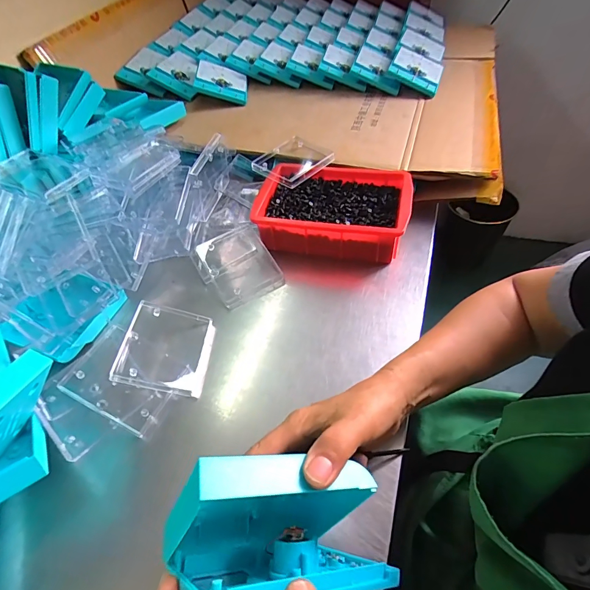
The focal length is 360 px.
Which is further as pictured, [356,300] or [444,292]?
[444,292]

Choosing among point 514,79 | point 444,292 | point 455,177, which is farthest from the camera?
point 444,292

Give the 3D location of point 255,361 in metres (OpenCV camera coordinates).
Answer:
(-0.044, 0.074, 0.403)

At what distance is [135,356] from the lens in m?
0.40

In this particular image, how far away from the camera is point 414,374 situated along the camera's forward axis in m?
0.30

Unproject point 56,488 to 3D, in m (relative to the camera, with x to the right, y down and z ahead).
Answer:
(-0.230, 0.186, 0.349)

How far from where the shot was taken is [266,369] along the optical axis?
397 mm

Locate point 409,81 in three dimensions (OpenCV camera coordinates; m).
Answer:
(0.213, -0.398, 0.675)

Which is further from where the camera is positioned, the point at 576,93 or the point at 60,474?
the point at 576,93

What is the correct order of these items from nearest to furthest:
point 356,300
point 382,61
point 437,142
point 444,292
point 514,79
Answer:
point 356,300
point 437,142
point 382,61
point 514,79
point 444,292

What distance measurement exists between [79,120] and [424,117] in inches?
22.75

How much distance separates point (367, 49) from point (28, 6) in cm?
60.2

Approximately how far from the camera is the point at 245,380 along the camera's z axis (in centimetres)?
39.2

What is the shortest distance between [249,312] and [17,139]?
0.40m

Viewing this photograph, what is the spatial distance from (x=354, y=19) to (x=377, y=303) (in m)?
0.78

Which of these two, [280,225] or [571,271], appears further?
[280,225]

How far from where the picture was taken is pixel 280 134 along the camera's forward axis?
626 millimetres

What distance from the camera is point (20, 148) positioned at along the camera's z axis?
0.50m

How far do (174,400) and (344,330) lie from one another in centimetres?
20.2

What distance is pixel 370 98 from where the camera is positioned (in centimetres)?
66.7

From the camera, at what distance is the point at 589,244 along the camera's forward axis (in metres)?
1.30

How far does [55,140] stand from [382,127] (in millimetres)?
505

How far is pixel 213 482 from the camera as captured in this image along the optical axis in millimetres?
192
